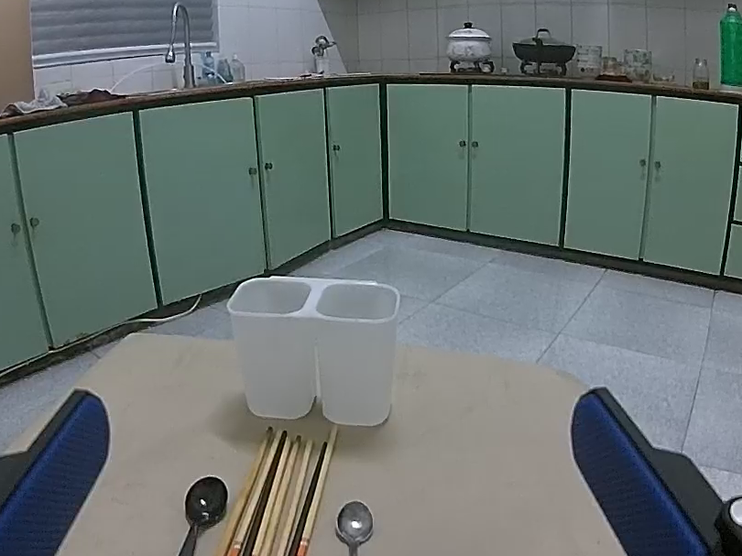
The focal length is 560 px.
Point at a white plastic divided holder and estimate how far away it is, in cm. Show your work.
Location: (310, 337)
Opposite edges: (237, 345), (394, 356)
Apparent size = sqrt((394 - 237)^2 + (356 - 345)^2) = 157 px
Real size ≈ 14.2 cm
Depth = focal length * real size / apparent size = 560 * 14.2 / 157 = 50.6 cm
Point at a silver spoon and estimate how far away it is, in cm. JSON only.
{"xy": [356, 523], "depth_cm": 39.1}
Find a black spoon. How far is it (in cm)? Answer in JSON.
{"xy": [209, 495], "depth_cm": 41.0}
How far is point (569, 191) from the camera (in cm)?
221.7
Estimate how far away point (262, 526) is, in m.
0.390
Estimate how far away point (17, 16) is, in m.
1.493
